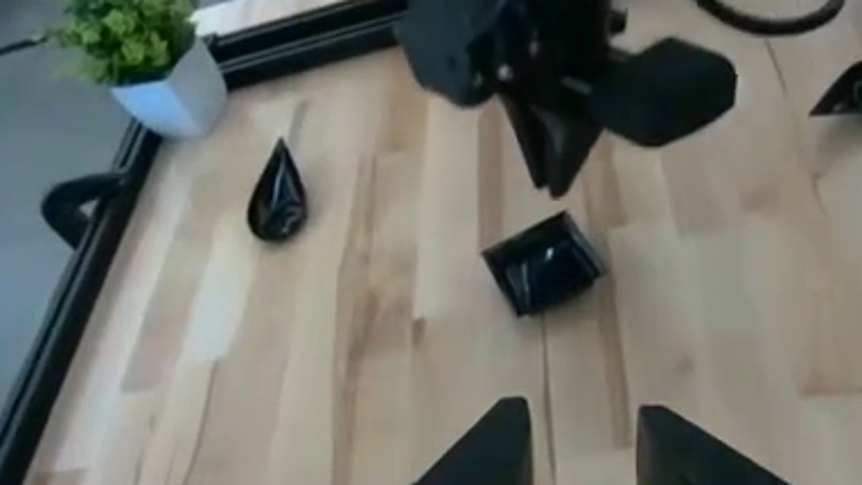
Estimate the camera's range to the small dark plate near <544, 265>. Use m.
0.453
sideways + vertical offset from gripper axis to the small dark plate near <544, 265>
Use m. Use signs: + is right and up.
[0.002, -0.075]
